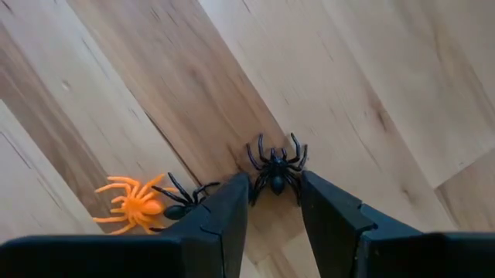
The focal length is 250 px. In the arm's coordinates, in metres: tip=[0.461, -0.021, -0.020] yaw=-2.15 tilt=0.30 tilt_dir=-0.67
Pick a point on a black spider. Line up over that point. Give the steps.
Black spider: pixel (276, 167)
Going straight down, the gripper lands at: (276, 181)
Error right in the image ~ -0.001 m
Error up in the image ~ 0.009 m
Image right, in the arm's axes = (cos(yaw), sin(yaw)) = (cos(-2.15), sin(-2.15)) = (-0.547, -0.837)
Image up, in the arm's axes = (-sin(yaw), cos(yaw)) = (0.837, -0.547)
Move = error right * image right + error up * image up = -0.001 * (-0.547, -0.837) + 0.009 * (0.837, -0.547) = (0.008, -0.004) m
New position = tip + move = (0.461, -0.021) + (0.008, -0.004) = (0.469, -0.025) m
Distance to move = sqrt(0.008**2 + (-0.004)**2) = 0.009 m
Lined up before the move (within 0.02 m)? 0.009 < 0.02, so yes
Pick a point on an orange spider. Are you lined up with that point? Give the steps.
Orange spider: pixel (133, 205)
Going straight down, the gripper lands at: (276, 181)
Error right in the image ~ -0.054 m
Error up in the image ~ -0.005 m
Image right, in the arm's axes = (cos(yaw), sin(yaw)) = (cos(-2.15), sin(-2.15)) = (-0.547, -0.837)
Image up, in the arm's axes = (-sin(yaw), cos(yaw)) = (0.837, -0.547)
Move = error right * image right + error up * image up = -0.054 * (-0.547, -0.837) + (-0.005) * (0.837, -0.547) = (0.025, 0.048) m
New position = tip + move = (0.461, -0.021) + (0.025, 0.048) = (0.486, 0.027) m
Distance to move = sqrt(0.025**2 + 0.048**2) = 0.054 m
Lined up (within 0.02 m)? 0.054 >= 0.02, so no
